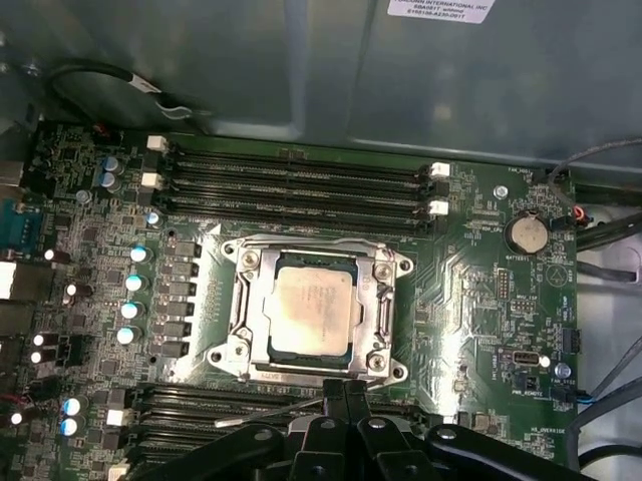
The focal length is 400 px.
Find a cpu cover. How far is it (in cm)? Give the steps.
Pixel: (252, 301)
Endpoints: (231, 305), (393, 316)
Size in the image = √((393 − 231)² + (316 − 305)²) = 162 px
True size ≈ 8.3 cm
Depth = focal length × true size ÷ size in the image = 400 × 8.3 ÷ 162 = 20.5 cm
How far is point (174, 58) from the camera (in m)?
0.162
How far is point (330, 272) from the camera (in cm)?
20.4
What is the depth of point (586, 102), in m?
0.161
